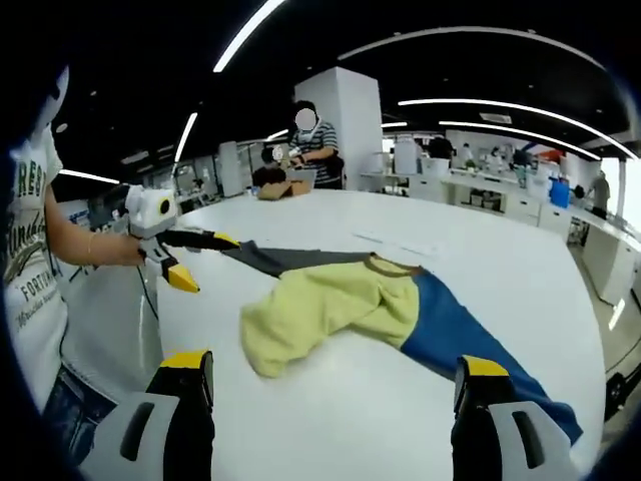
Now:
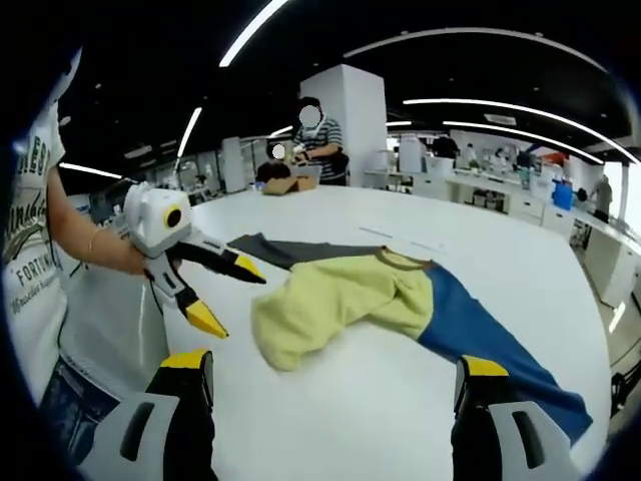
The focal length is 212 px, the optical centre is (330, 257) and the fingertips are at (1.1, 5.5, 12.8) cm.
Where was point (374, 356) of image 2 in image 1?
[355, 365]
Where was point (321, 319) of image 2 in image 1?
[304, 328]
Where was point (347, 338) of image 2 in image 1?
[330, 346]
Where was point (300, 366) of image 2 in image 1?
[285, 373]
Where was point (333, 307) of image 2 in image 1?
[316, 316]
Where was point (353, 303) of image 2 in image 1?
[336, 312]
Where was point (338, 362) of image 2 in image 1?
[322, 369]
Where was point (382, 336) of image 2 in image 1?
[365, 345]
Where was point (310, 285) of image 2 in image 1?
[297, 294]
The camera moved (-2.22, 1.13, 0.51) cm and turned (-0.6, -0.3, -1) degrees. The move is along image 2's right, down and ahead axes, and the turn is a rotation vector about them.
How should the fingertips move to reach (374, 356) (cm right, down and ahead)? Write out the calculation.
Same point in image 1: (355, 365)
Lens distortion: too large to triangulate
Depth by eye ≈ 22.2 cm
Right of the camera ≈ 5.0 cm
Down from the camera ≈ 11.4 cm
From the fingertips = (right, down, depth) - fingertips = (5.0, 11.4, 22.2) - (1.1, 5.5, 12.8) = (3.9, 5.9, 9.4) cm
Would the fingertips close on that exact spot? no
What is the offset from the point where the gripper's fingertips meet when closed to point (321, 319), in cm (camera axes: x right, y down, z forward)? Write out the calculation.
Same point in image 1: (304, 328)
Lens distortion: small
With the camera's turn undone = (304, 328) rotated by (0.6, 0.3, 1) degrees = (304, 325)
Disparity in x = 304 - 321 = -17 px
Pixels from centre = 304 - 330 = -26 px
Depth = (focal length × move right - pixels from centre × move ahead) / disparity = (212 × (-2.22) - (-26) × 0.51) / (-17) = (-470.64 - (-13.26)) / (-17) = -457.38 / (-17) = 26.9 cm
Right of the camera ≈ -1.2 cm
Down from the camera ≈ 8.1 cm
From the fingertips = (right, down, depth) - fingertips = (-1.2, 8.1, 26.9) - (1.1, 5.5, 12.8) = (-2.3, 2.6, 14.1) cm
Would the fingertips close on that exact spot? no
